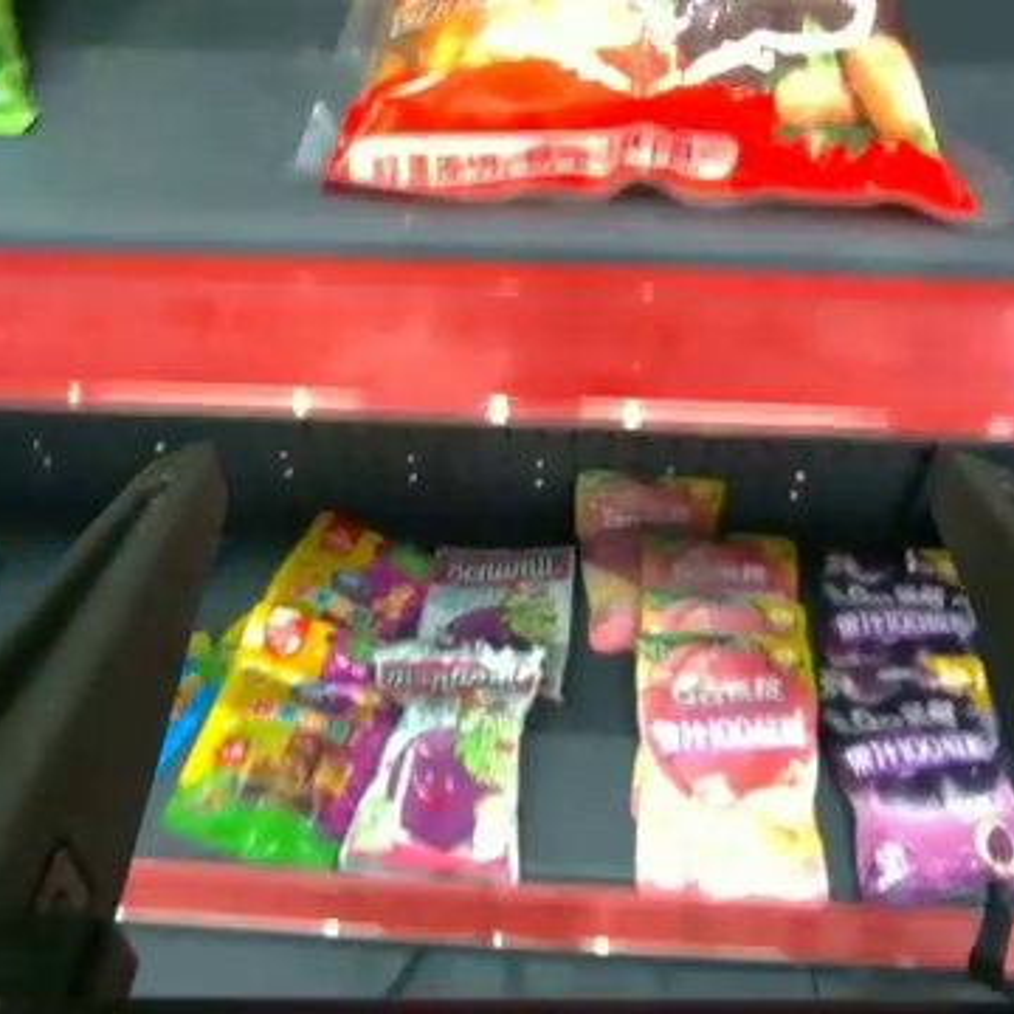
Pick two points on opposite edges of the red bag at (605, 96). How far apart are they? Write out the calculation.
Real span ≈ 15.2 cm
Endpoints: (367, 87), (928, 110)
Apparent span = sqrt((928 - 367)^2 + (110 - 87)^2) = 561 px
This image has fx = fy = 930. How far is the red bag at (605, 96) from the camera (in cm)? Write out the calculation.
Distance = focal length * real span / apparent span = 930 * 15.2 / 561 = 25.2 cm
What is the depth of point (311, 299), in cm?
24.2
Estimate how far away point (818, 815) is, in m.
0.566
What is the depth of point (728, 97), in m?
0.243
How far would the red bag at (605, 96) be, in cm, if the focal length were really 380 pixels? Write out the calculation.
Distance = focal length * real span / apparent span = 380 * 15.2 / 561 = 10.3 cm
